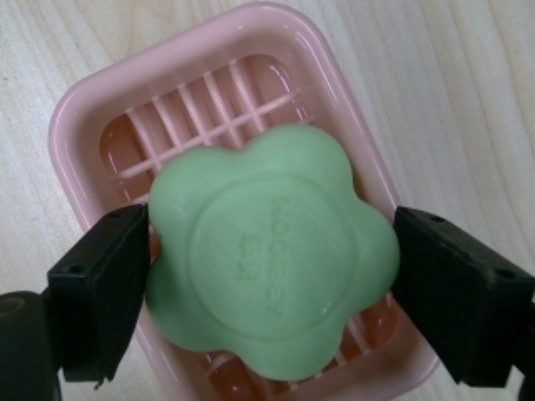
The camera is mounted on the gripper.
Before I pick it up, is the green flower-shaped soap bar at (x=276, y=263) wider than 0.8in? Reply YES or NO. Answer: YES
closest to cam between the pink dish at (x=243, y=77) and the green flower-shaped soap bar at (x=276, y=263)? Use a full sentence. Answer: Looking at the pink dish at (x=243, y=77) and the green flower-shaped soap bar at (x=276, y=263), the camera sits closer to the green flower-shaped soap bar.
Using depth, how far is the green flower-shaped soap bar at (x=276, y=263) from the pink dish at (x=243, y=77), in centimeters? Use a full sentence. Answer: The Euclidean distance from the green flower-shaped soap bar at (x=276, y=263) to the pink dish at (x=243, y=77) measures 6.7cm.
